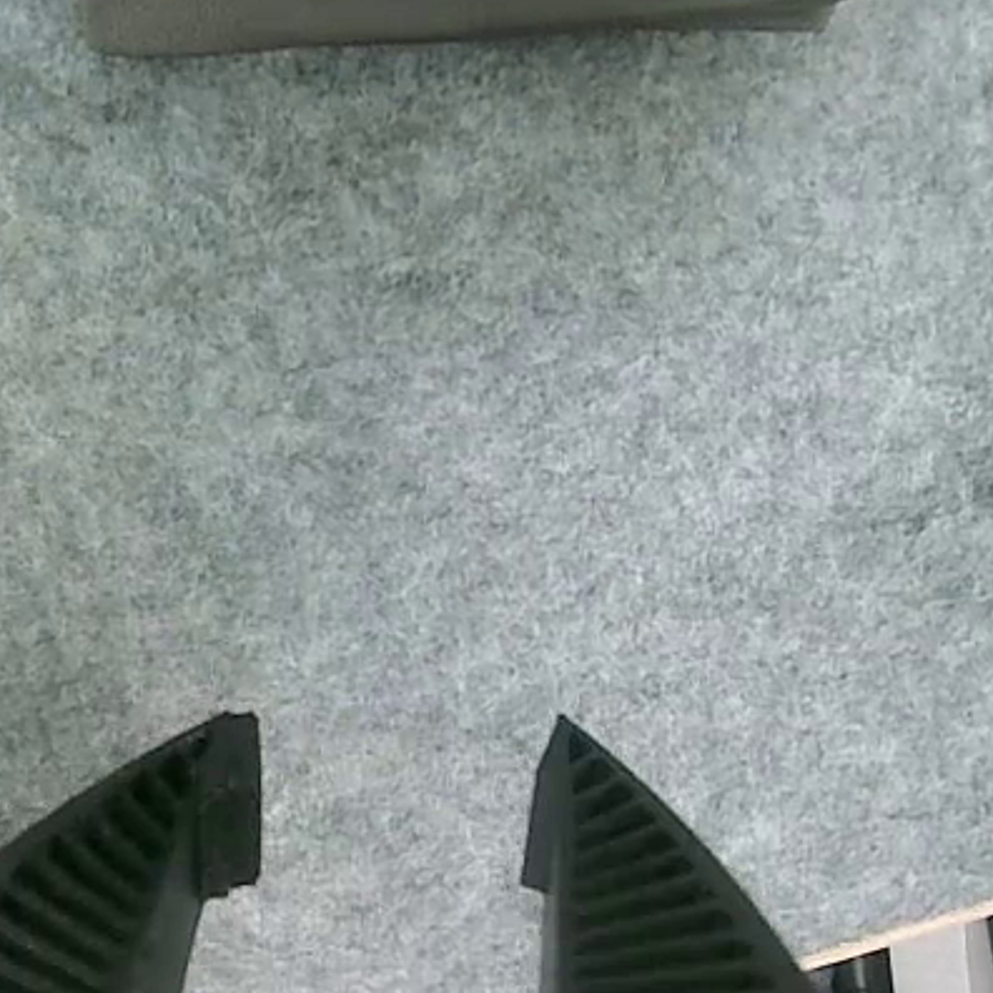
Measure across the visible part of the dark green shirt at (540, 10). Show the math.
Real size ≈ 12.9 cm
Edge pixels: (81, 10), (831, 10)
Size in the image = 831 − 81 = 750 px
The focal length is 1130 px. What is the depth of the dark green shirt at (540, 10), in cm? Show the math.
Distance = focal length × real size / size in the image = 1130 × 12.9 / 750 = 19.4 cm
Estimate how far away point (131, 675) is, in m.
0.22
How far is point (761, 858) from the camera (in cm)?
25.8
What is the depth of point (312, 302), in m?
0.21
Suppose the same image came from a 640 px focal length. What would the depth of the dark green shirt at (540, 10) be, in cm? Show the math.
Distance = focal length × real size / size in the image = 640 × 12.9 / 750 = 11.0 cm
